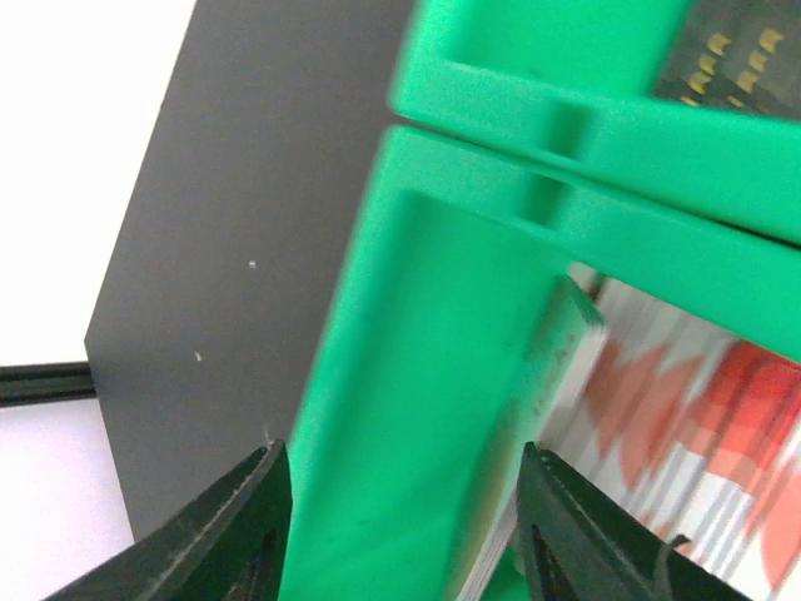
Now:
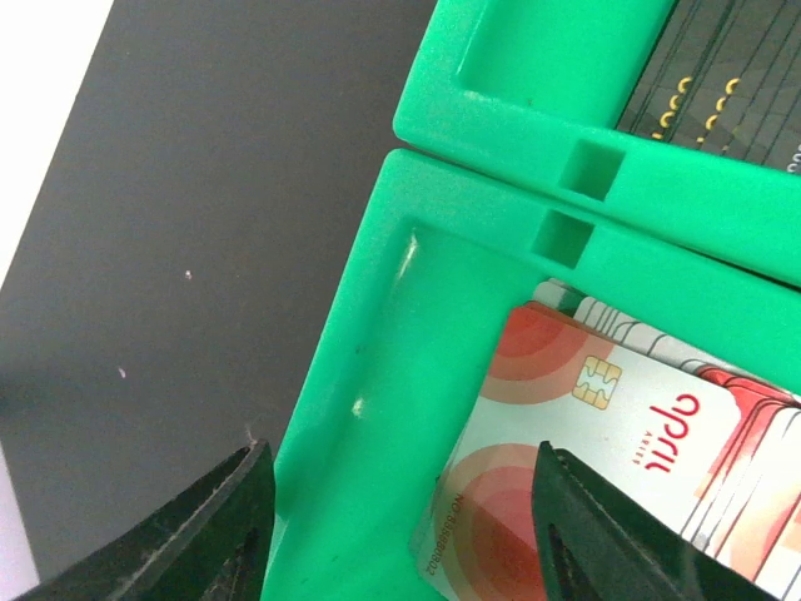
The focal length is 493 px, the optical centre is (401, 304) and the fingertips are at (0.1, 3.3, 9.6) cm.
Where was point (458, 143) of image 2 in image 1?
[447, 113]
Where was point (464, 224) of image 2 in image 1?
[454, 192]
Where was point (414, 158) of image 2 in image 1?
[407, 131]
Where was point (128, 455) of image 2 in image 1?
[204, 431]
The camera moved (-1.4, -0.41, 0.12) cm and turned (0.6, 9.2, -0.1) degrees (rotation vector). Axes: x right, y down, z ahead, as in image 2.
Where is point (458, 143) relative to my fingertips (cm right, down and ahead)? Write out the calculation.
In image 1: (447, 113)
Lens distortion: small
With the camera's turn undone = (447, 113) rotated by (-0.6, -9.2, 0.1) degrees = (368, 119)
Parallax in x = 368 - 458 = -90 px
Pixels from centre = 368 - 401 = -33 px
Depth = (focal length * move right - pixels from centre * move ahead) / parallax = (493 * (-1.4) - (-33) * 0.12) / (-90) = (-690.2 - (-3.96)) / (-90) = -686.24 / (-90) = 7.6 cm
Right of the camera = (x - centre x) * depth / focal length = (458 - 401) * 7.6 / 493 = 0.9 cm
Down from the camera = (y - centre y) * depth / focal length = (143 - 304) * 7.6 / 493 = -2.5 cm
Offset = (right, down, depth) - fingertips = (0.9, -2.5, 7.6) - (0.1, 3.3, 9.6) = (0.8, -5.8, -2.0) cm
Would closing now pinch that exact spot? no
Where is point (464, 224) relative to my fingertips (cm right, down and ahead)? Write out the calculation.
In image 1: (454, 192)
Lens distortion: small
With the camera's turn undone = (454, 192) rotated by (-0.6, -9.2, 0.1) degrees = (375, 198)
Parallax in x = 375 - 464 = -89 px
Pixels from centre = 375 - 401 = -26 px
Depth = (focal length * move right - pixels from centre * move ahead) / parallax = (493 * (-1.4) - (-26) * 0.12) / (-89) = (-690.2 - (-3.12)) / (-89) = -687.08 / (-89) = 7.7 cm
Right of the camera = (x - centre x) * depth / focal length = (464 - 401) * 7.7 / 493 = 1.0 cm
Down from the camera = (y - centre y) * depth / focal length = (224 - 304) * 7.7 / 493 = -1.2 cm
Offset = (right, down, depth) - fingertips = (1.0, -1.2, 7.7) - (0.1, 3.3, 9.6) = (0.9, -4.5, -1.9) cm
Would closing now pinch that exact spot? no
